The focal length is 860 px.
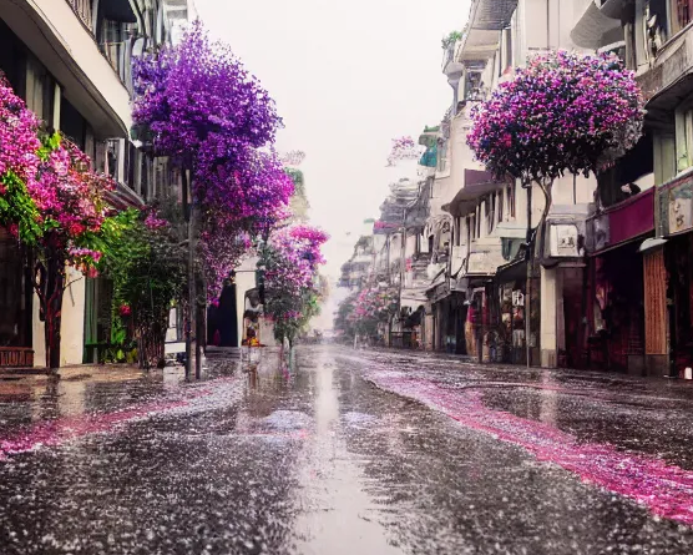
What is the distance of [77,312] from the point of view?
815 inches

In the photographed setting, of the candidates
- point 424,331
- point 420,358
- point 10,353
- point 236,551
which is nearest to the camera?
point 236,551

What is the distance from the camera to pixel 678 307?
62.9 ft

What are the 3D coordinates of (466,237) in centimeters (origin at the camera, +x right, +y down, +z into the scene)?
(617, -204, 4423)

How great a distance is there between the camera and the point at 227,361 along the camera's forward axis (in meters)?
22.9

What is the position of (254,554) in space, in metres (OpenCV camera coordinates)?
(-0.25, 0.76, 2.37)

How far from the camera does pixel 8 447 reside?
4.63 meters

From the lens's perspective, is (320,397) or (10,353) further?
(10,353)

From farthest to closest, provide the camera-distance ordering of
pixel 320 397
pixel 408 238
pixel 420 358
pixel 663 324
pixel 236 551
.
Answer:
pixel 408 238 > pixel 420 358 > pixel 663 324 > pixel 320 397 > pixel 236 551

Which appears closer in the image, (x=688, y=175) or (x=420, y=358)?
(x=688, y=175)

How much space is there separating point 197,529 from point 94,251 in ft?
40.2

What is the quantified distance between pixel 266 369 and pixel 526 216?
55.8 ft

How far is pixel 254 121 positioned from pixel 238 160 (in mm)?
1007

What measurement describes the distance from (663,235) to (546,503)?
17098 millimetres

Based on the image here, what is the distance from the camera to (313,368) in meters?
17.7

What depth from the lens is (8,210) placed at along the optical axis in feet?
39.6

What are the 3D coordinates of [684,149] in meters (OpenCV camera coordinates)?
(7.47, -2.83, 19.02)

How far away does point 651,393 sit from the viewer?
11.6 m

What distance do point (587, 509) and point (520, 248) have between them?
28542 mm

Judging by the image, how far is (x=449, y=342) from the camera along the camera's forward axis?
54.0 m

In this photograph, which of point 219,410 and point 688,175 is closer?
point 219,410

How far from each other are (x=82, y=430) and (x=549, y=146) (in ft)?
55.9

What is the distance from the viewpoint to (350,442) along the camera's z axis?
5060 millimetres
